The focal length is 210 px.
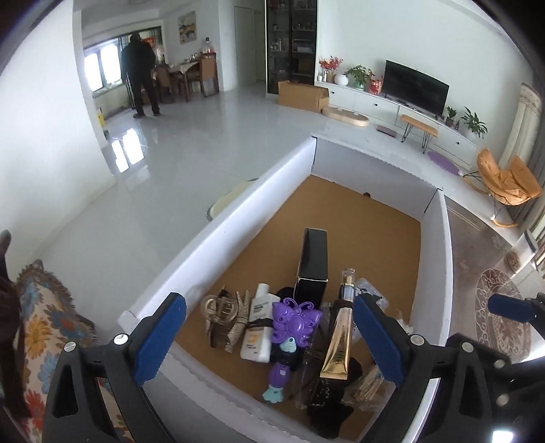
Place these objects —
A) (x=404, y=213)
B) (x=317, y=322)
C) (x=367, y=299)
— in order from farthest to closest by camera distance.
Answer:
(x=404, y=213)
(x=317, y=322)
(x=367, y=299)

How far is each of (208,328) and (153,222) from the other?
1163 mm

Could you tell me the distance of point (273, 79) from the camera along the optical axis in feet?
8.64

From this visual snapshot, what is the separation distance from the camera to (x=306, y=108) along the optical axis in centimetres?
236.3

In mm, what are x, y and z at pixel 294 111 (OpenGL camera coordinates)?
(357, 1633, -2382)

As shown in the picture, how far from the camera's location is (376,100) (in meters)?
1.98

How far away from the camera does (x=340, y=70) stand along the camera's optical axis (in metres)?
2.07

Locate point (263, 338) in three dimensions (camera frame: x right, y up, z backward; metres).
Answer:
(-0.003, -0.097, -0.185)

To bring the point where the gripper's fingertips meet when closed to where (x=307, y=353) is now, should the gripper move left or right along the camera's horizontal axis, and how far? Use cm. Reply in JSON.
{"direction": "right", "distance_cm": 4.6}

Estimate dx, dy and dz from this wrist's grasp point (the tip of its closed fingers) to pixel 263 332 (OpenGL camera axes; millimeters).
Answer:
(-3, -58, -59)

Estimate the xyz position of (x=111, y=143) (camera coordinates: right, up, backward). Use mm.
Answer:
(-2185, 1304, -2142)

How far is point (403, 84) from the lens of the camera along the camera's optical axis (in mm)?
1703

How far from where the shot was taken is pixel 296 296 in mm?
212

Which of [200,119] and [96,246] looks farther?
[200,119]

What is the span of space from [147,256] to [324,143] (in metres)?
1.04

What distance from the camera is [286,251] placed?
337 millimetres

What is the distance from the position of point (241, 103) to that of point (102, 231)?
2.60 m

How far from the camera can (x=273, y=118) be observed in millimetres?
2209

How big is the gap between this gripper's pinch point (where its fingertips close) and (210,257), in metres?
0.15

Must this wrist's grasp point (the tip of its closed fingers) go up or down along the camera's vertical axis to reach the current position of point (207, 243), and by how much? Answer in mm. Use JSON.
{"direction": "up", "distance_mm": 26}

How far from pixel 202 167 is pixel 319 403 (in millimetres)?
1642

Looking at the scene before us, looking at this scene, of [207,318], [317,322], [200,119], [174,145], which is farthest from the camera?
[200,119]

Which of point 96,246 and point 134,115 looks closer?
point 96,246

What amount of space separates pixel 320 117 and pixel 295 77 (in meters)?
0.90

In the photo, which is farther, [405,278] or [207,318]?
[405,278]

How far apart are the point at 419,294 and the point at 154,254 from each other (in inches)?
45.56

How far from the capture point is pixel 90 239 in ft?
3.64
